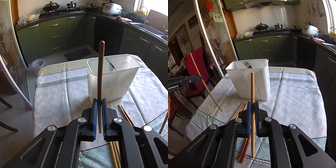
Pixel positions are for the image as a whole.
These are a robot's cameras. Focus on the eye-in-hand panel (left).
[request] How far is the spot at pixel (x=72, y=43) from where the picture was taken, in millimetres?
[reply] It's 1754 mm away.
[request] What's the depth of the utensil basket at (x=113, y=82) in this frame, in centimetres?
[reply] 24.4 cm.
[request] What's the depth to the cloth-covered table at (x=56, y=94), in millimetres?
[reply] It's roughly 367 mm from the lens.
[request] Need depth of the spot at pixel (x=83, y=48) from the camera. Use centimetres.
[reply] Around 191.1 cm.
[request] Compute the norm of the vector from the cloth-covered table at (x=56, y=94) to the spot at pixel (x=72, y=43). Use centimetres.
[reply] Close to 161.7 cm.
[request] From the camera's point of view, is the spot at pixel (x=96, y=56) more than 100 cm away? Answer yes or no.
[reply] Yes
